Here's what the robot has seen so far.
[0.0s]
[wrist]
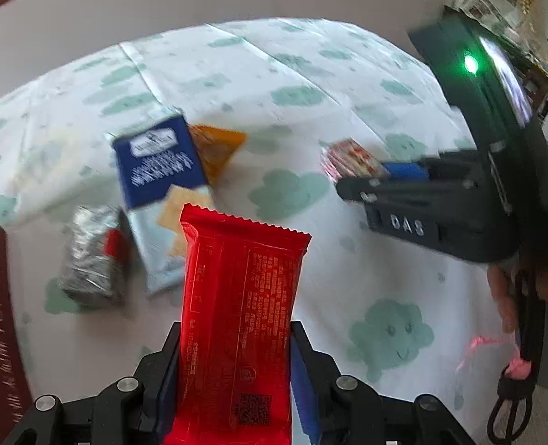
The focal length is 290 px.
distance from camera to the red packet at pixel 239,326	9.8 centimeters
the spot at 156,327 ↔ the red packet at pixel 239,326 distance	7.4 centimeters
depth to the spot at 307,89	31.7 centimeters
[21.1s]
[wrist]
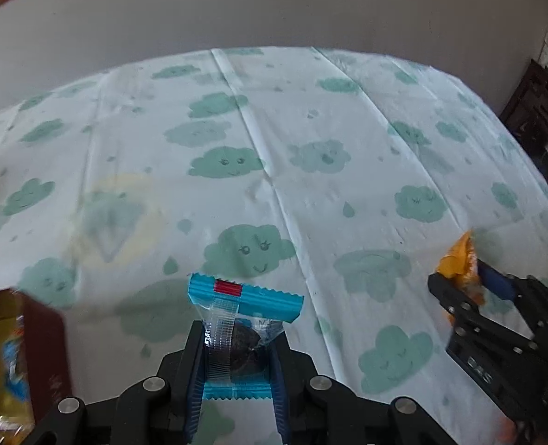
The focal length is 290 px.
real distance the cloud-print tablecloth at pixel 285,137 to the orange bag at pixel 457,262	19.7 centimeters
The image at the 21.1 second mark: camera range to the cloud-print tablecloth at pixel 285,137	28.2 centimeters
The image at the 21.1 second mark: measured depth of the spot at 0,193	20.9 centimeters
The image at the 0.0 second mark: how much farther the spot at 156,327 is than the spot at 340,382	6.9 centimeters
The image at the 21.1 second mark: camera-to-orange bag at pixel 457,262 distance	19.3 centimeters
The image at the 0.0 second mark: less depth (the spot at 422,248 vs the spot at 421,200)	The spot at 421,200
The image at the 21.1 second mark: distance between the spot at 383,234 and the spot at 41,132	40.9 centimeters
